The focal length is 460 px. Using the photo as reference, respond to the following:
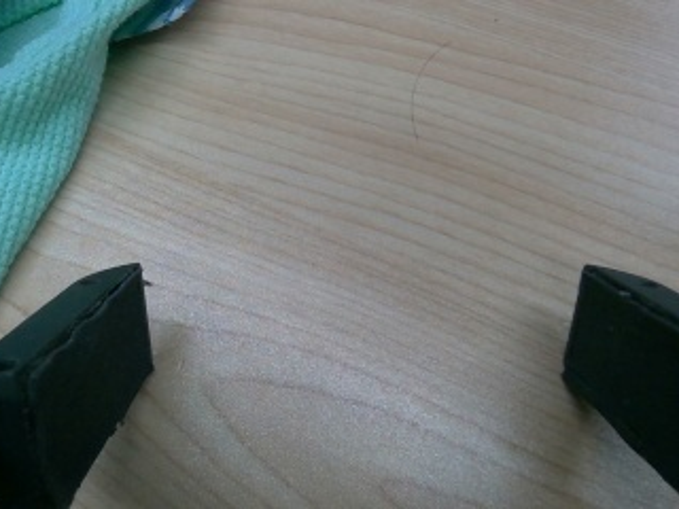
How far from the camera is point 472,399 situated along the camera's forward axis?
0.307 ft

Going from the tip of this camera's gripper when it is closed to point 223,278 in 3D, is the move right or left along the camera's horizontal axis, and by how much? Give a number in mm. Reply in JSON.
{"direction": "left", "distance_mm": 29}

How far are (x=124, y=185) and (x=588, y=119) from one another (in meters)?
0.127

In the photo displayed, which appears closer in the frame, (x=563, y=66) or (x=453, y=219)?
(x=453, y=219)

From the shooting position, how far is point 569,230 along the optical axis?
11.3 centimetres

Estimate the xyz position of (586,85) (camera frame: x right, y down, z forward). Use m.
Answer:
(0.072, -0.049, 0.137)

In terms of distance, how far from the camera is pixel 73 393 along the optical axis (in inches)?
2.38

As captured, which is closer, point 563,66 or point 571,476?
point 571,476

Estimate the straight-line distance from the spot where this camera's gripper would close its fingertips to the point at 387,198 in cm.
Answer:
2.3

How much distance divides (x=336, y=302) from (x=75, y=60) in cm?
9.3

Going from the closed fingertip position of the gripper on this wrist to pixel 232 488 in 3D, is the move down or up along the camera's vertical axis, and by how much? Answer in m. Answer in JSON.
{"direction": "down", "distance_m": 0.037}

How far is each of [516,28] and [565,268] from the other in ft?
0.279

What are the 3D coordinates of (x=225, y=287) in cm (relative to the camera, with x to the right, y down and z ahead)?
(-2.6, 0.7, 10.4)

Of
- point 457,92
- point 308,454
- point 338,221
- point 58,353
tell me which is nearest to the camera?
point 58,353

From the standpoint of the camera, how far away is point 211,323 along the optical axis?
100mm

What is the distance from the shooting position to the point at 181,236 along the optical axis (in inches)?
4.31

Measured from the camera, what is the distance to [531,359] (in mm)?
98

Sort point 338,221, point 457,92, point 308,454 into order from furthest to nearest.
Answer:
1. point 457,92
2. point 338,221
3. point 308,454

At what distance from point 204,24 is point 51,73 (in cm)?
5.3

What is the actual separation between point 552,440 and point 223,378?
0.066m

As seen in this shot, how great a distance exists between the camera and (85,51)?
118 mm

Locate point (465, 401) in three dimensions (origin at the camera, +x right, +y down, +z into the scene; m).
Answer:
(0.025, 0.029, 0.093)

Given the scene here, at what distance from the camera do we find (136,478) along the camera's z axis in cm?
8.5

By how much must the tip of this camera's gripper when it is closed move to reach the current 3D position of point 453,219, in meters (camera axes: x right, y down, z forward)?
(0.025, -0.015, 0.001)

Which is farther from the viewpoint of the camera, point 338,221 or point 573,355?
point 338,221

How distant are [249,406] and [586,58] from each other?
0.139 m

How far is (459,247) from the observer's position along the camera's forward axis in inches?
4.33
